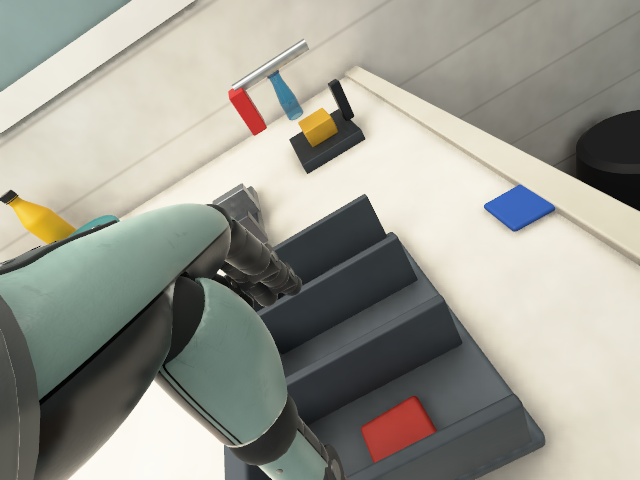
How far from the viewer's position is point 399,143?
59.4cm

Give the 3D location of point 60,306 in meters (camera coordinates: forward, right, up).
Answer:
(0.058, -0.043, -0.011)

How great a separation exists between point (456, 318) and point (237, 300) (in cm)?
27.8

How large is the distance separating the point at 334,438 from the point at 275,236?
34.1cm

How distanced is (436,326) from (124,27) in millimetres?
896

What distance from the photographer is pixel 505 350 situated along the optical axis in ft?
0.972

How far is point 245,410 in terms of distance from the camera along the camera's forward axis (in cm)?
9.0

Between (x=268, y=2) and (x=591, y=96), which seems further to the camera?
(x=591, y=96)

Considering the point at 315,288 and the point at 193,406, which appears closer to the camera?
the point at 193,406

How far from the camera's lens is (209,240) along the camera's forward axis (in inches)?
4.24

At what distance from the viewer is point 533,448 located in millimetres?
240

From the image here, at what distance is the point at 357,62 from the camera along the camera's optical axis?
0.933 meters

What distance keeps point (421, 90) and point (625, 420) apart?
0.972 metres

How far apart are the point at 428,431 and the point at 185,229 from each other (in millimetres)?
249

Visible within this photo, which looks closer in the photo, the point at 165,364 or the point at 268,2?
the point at 165,364

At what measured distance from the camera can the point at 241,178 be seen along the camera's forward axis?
0.805 meters

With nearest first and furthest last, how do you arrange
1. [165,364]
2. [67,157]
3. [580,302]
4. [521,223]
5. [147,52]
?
[165,364] → [580,302] → [521,223] → [147,52] → [67,157]

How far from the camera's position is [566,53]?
1066mm

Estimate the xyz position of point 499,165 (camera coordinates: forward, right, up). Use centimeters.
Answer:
(43.4, 22.5, 9.3)

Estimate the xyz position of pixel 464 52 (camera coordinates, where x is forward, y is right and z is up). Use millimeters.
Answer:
(988, 412, 535)

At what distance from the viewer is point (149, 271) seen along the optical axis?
3.01 inches

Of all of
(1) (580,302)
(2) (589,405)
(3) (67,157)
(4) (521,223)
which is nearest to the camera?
(2) (589,405)

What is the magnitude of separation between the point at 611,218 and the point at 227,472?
0.391 m
